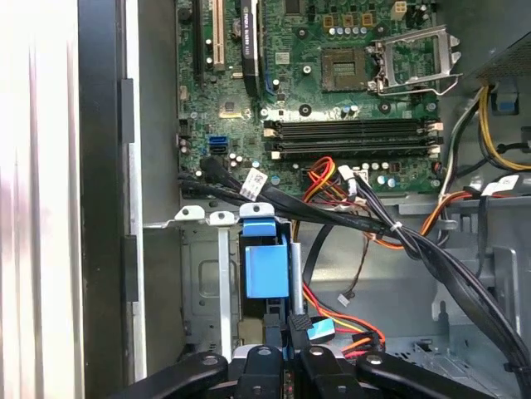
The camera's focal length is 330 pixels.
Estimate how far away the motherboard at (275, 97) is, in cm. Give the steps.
Real span ≈ 24.1 cm
Edge pixels: (178, 97), (436, 97)
Apparent span = 436 - 178 = 258 px
Depth = focal length * real span / apparent span = 330 * 24.1 / 258 = 30.8 cm
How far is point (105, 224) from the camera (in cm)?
15.1
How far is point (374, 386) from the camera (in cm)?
10.4
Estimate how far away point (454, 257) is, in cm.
23.5
